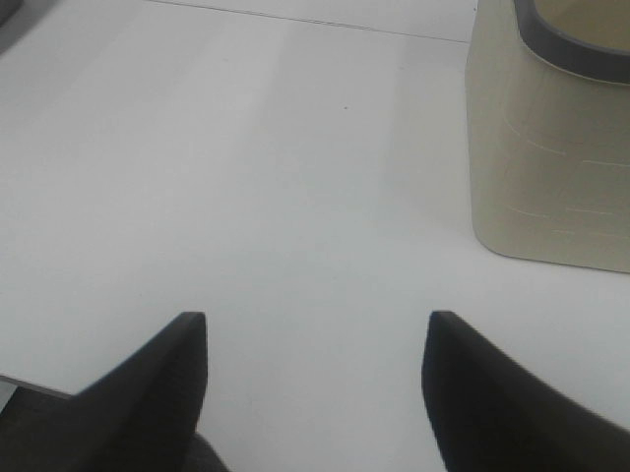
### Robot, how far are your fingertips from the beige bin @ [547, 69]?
Approximately 10.0 in.

